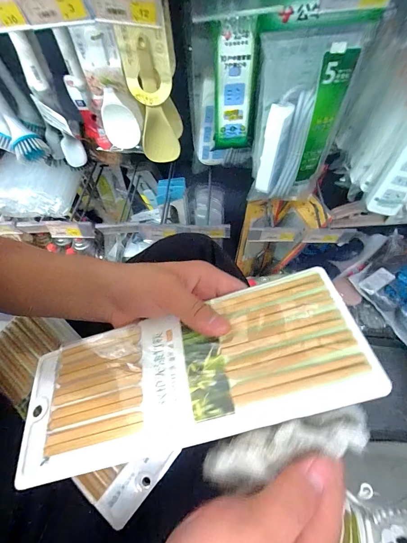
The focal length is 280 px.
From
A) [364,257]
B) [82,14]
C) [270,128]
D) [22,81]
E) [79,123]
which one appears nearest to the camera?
[82,14]

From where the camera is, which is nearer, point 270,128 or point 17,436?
point 17,436

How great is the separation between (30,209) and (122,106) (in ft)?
1.07

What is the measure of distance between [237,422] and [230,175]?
610mm

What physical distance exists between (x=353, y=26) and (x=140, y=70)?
316mm

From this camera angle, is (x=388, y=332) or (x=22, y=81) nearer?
(x=22, y=81)

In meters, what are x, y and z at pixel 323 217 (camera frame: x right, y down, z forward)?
(0.290, -0.131, 0.675)

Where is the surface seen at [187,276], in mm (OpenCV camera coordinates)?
(-15, 5, 249)

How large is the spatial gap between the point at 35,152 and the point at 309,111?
0.56m

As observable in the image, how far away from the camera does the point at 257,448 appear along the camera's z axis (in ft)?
0.58

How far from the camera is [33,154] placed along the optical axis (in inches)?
24.00

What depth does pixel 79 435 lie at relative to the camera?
210 millimetres

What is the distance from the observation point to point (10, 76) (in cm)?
55.8

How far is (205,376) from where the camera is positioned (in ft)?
0.68

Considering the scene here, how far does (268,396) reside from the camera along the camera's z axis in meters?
0.19

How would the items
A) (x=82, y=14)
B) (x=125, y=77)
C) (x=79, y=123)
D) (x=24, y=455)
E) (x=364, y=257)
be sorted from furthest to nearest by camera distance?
1. (x=364, y=257)
2. (x=79, y=123)
3. (x=125, y=77)
4. (x=82, y=14)
5. (x=24, y=455)

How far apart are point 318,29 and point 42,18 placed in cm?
35.9

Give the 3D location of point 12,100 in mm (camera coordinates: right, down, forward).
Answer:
(-401, -360, 590)

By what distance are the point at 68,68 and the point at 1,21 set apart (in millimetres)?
181

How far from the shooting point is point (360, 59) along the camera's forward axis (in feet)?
1.37

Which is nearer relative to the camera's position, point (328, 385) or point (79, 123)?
point (328, 385)

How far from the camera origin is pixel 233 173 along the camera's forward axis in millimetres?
690

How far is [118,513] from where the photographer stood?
0.32 meters
